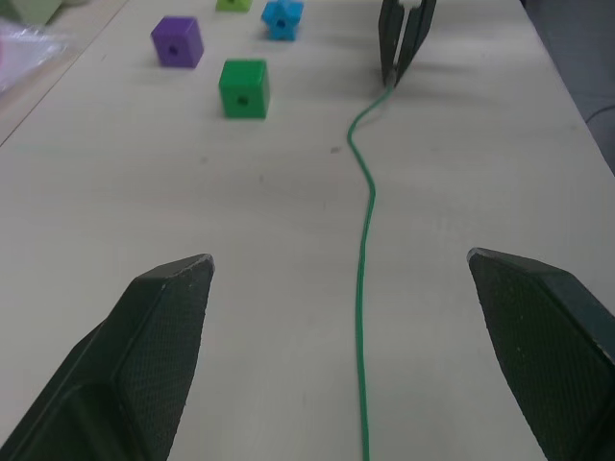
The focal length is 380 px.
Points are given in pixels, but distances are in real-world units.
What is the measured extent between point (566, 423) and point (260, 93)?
0.764 feet

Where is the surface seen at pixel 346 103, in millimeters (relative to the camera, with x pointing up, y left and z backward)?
(90, -28, -272)

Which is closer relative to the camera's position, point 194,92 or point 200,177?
point 200,177

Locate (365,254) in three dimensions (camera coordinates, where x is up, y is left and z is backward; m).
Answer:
(-0.013, -0.030, -0.194)

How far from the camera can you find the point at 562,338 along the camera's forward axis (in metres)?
0.06

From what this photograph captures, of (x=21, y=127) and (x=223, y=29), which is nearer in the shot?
(x=21, y=127)

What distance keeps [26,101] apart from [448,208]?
1.069ft

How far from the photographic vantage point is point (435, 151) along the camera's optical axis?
0.786 ft

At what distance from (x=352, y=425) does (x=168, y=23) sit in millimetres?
303

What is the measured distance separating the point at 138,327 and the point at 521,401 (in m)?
0.07

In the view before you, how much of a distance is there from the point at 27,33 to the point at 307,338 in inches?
14.56

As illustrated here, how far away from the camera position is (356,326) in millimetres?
171

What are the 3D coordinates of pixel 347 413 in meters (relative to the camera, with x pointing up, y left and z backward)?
(-0.073, -0.016, -0.148)

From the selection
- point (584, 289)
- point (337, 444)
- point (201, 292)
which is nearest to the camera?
point (584, 289)

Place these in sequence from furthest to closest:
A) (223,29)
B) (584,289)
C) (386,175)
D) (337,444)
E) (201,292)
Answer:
(223,29) → (386,175) → (337,444) → (201,292) → (584,289)

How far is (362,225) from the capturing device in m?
0.21

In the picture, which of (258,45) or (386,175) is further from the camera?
(258,45)

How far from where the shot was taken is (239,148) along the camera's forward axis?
24.9cm

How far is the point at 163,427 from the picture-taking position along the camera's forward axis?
67 millimetres

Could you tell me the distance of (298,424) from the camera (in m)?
0.15

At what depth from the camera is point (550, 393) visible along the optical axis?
0.07 metres

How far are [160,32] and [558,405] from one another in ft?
1.06

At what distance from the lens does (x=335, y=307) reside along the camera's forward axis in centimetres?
17.7
